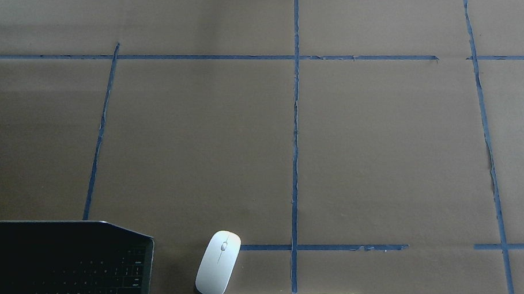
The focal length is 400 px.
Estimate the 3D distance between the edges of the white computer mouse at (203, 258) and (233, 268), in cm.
5.7
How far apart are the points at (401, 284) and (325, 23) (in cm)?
56.6
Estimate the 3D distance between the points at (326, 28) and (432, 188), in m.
0.419
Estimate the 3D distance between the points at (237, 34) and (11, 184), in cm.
54.5
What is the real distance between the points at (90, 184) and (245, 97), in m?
0.349
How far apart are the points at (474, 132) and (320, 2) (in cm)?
44.6
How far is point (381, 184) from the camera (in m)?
0.796
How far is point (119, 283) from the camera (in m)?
0.722
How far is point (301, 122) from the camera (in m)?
0.846
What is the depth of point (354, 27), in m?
0.928
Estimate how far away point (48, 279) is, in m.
0.720
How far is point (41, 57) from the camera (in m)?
0.890
